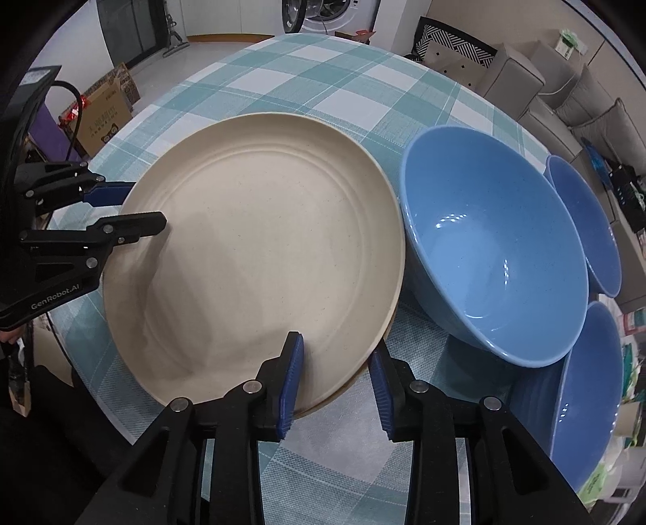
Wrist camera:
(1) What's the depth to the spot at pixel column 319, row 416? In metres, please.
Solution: 0.151 metres.
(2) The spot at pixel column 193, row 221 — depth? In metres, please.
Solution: 0.157 metres.
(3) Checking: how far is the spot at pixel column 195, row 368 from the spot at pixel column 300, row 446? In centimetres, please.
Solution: 8.9 centimetres.
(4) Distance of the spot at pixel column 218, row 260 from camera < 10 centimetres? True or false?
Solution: False.
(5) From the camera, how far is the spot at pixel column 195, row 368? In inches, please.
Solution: 5.1 inches.
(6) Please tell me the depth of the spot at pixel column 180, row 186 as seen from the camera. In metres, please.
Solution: 0.156 metres.
